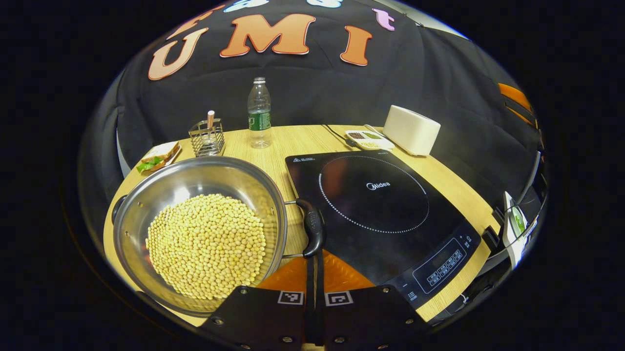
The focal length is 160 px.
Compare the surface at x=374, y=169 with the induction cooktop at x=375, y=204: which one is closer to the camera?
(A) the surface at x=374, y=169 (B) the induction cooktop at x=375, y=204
(B)
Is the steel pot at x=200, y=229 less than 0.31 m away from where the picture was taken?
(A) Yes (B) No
(A)
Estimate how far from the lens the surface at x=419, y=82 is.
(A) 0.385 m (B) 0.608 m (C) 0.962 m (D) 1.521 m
(B)
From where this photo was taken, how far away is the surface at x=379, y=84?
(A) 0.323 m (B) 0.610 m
(B)
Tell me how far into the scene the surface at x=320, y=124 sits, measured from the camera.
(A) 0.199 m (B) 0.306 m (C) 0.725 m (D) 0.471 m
(C)
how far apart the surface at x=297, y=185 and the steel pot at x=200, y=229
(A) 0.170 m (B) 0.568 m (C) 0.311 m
(A)
